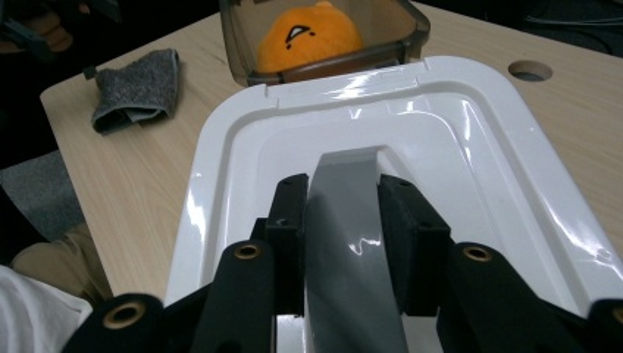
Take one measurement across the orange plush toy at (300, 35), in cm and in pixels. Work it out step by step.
Actual span ≈ 10.6 cm
Edge pixels: (258, 47), (352, 21)
Span in pixels = √((352 - 258)² + (47 - 21)²) = 98 px
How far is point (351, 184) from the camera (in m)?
0.09
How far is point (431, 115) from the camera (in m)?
0.16
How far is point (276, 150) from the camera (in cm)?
16.3
